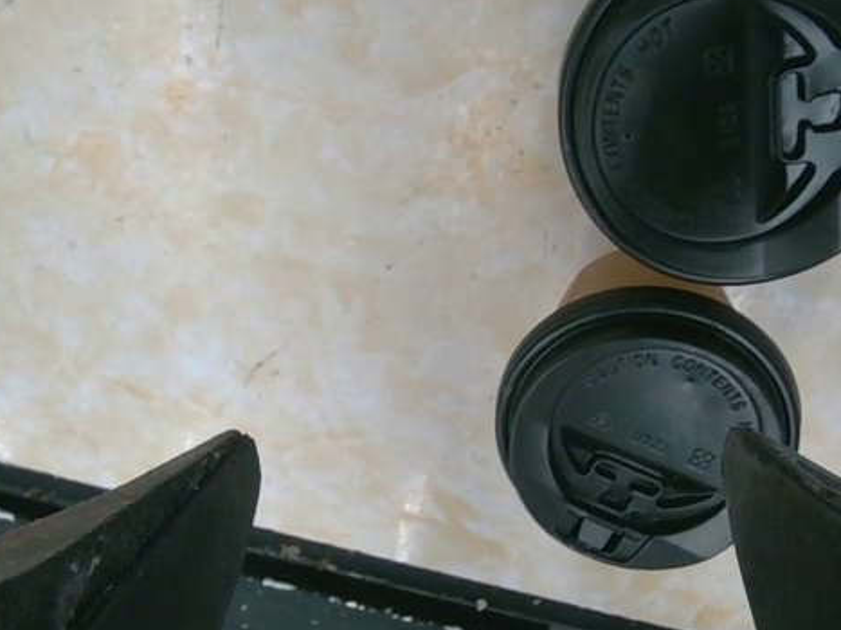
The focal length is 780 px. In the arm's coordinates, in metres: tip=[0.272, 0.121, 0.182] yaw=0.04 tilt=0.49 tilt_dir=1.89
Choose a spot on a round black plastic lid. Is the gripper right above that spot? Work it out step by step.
Round black plastic lid: at (750, 65)
Spot straight below the gripper: (561, 224)
Offset right in the picture ≈ 0.050 m
Offset up in the picture ≈ 0.065 m
Picture right, in the arm's axes = (cos(yaw), sin(yaw)) = (cos(0.04), sin(0.04)) = (0.999, 0.040)
Picture up, in the arm's axes = (-sin(yaw), cos(yaw)) = (-0.040, 0.999)
Move = offset right * picture right + offset up * picture up = 0.050 * (0.999, 0.040) + 0.065 * (-0.040, 0.999) = (0.047, 0.067) m
Target = tip + move = (0.272, 0.121) + (0.047, 0.067) = (0.319, 0.188) m
Length of the move = sqrt(0.047^2 + 0.067^2) = 0.082 m
Lined up (within 0.02 m)? 0.082 >= 0.02, so no
